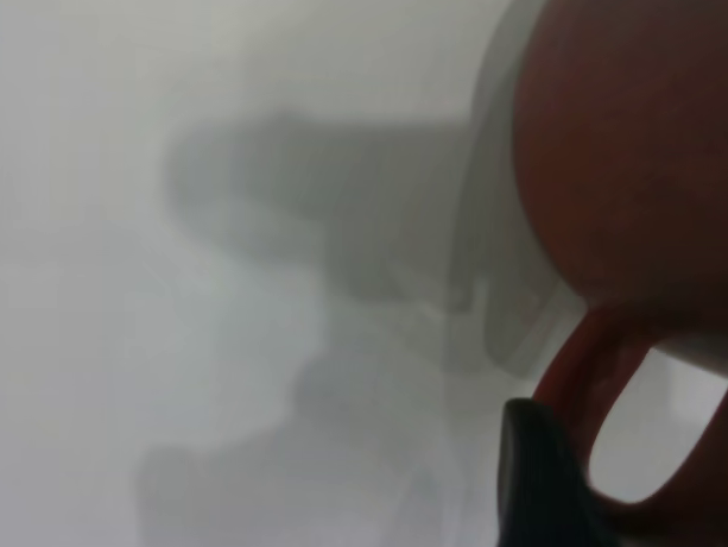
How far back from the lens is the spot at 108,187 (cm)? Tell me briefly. The spot at 108,187 sits about 17.6 cm away.
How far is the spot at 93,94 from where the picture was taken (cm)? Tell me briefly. The depth is 17.3 cm.
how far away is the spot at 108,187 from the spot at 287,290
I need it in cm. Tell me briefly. It's about 4.9 cm.
